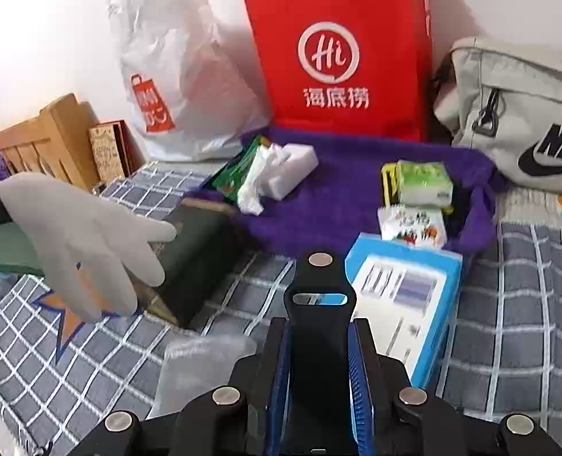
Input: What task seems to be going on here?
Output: Someone seems to be handling or sorting items on a table, with a gripper close by.
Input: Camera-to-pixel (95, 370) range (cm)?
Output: 30.2 cm
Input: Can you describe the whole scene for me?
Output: A black gripper points at a table covered with a dark checked cloth, where boxes and small packets sit around a purple cloth. Behind them are a red bag, a white plastic bag and a light grey bag. A hand in a pale glove reaches in from the left.
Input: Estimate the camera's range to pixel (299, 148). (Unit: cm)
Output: 46.2 cm
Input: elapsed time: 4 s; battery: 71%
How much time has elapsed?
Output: 4 seconds
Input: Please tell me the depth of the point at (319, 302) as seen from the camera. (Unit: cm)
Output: 12.9 cm
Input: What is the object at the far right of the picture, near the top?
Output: A light grey Nike bag
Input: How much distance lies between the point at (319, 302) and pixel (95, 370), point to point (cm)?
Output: 29.2 cm
